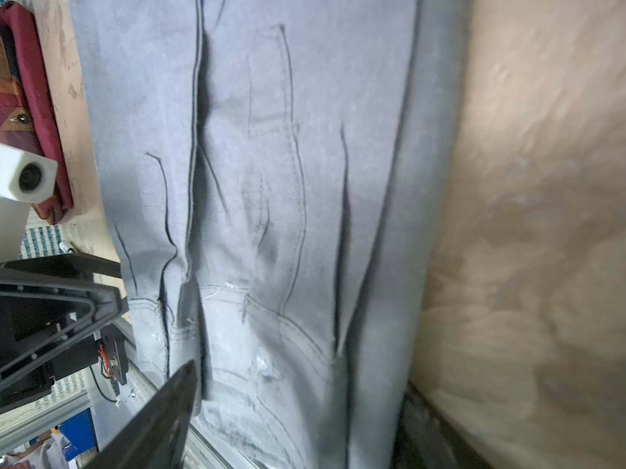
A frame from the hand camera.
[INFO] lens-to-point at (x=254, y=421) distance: 129 millimeters
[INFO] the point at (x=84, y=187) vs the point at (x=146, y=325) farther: The point at (x=84, y=187)
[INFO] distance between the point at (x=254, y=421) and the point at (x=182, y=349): 55 millimeters
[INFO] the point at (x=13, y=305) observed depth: 139 millimeters
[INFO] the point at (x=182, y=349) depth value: 145 millimeters
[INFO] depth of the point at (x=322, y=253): 90 millimeters
